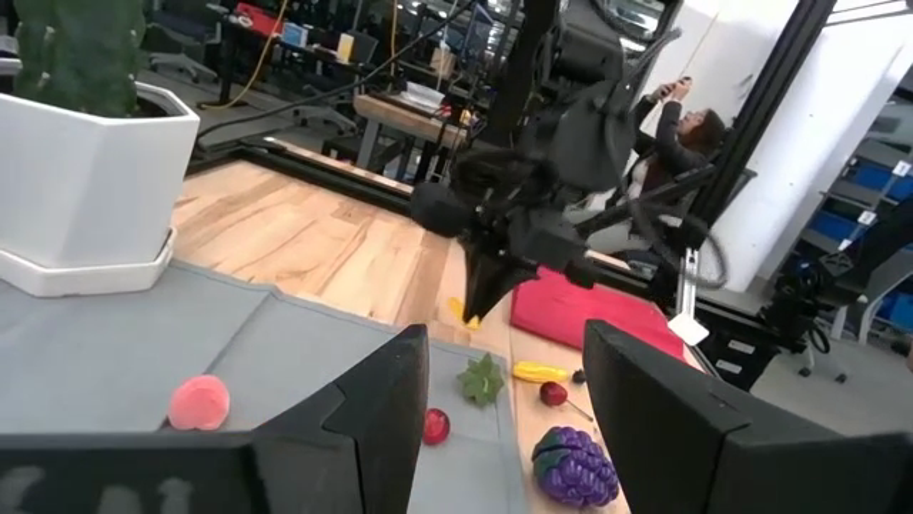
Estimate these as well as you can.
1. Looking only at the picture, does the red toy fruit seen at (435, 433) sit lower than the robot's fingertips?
yes
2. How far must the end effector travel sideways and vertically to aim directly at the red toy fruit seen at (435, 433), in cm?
2.8 to the left and 16.7 down
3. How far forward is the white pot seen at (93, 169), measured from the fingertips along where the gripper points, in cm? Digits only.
20.1
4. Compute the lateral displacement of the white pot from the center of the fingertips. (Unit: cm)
24.9 to the left
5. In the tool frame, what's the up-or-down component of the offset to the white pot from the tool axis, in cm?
1.1 up
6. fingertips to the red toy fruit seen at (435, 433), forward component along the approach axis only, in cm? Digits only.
16.5
